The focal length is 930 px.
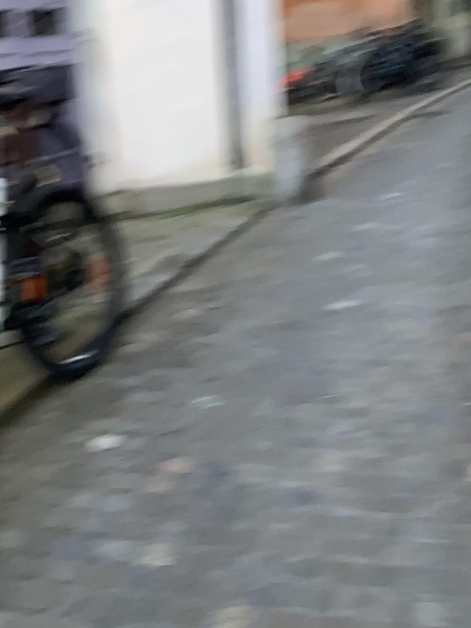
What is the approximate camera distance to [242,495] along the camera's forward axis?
2599 millimetres

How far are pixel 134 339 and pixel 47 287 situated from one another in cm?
75

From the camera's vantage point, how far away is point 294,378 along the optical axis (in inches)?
133

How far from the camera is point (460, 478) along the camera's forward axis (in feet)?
8.65

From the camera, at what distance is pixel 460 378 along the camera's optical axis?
3.32m

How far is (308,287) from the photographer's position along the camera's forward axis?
446 centimetres

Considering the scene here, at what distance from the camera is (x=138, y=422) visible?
10.1ft

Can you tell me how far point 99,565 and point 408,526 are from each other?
2.55ft

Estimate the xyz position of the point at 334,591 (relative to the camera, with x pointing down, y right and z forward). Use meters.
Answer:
(0.62, 0.22, 2.17)

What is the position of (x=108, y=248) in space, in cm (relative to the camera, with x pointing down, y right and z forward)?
(-26, -50, 362)

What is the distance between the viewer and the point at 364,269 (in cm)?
468

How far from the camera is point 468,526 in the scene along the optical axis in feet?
7.85

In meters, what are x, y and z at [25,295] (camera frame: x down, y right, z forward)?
(-0.06, -0.69, 3.03)

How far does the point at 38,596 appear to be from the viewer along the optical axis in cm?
219
